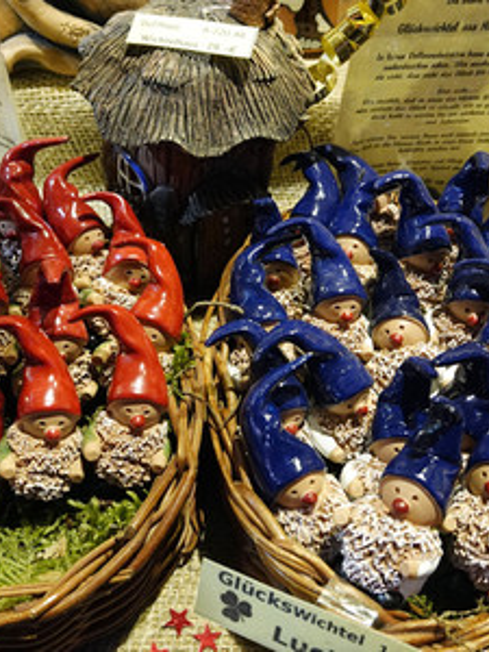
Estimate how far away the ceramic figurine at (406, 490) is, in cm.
26.5
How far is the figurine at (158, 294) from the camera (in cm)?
34.0
